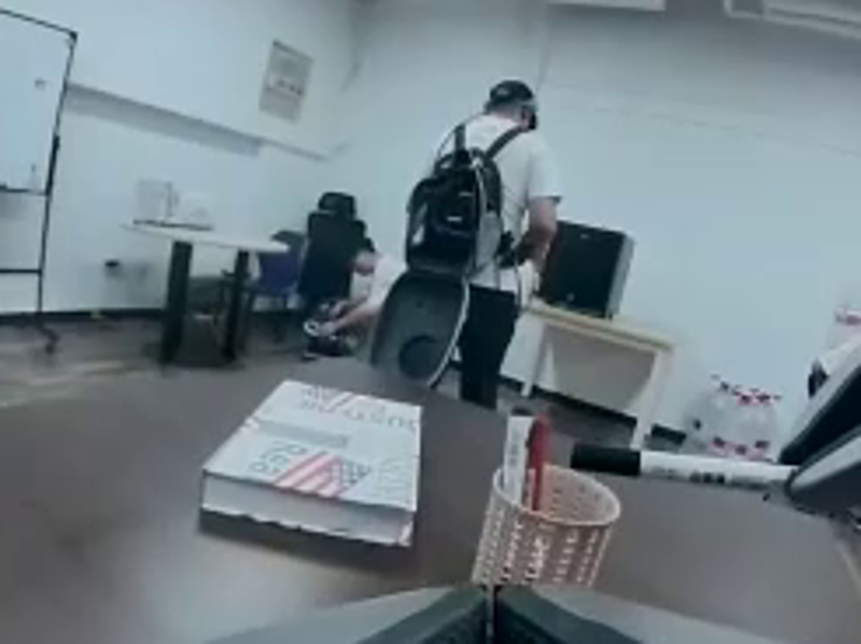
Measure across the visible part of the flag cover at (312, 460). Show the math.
True span ≈ 17.2 cm
Edge pixels: (219, 447), (416, 476)
Span in the image = √((416 - 219)² + (476 - 447)²) = 199 px
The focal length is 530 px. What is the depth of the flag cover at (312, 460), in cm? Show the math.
Distance = focal length · true span / span in the image = 530 · 17.2 / 199 = 45.8 cm
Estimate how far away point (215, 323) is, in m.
3.508
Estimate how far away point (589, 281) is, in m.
2.942
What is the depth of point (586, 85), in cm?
361.5
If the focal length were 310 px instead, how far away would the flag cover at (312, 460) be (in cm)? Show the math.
Distance = focal length · true span / span in the image = 310 · 17.2 / 199 = 26.8 cm
